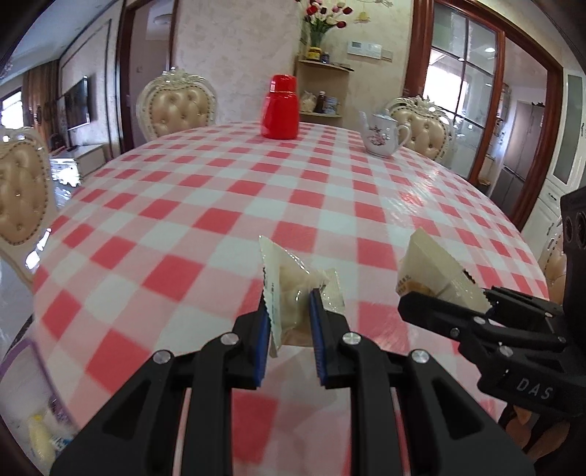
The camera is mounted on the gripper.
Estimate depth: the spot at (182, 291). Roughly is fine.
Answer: 205 mm
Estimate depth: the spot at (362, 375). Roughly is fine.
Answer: 60 mm
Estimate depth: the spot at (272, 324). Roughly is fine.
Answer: 103 mm
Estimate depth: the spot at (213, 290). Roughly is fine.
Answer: 212 mm
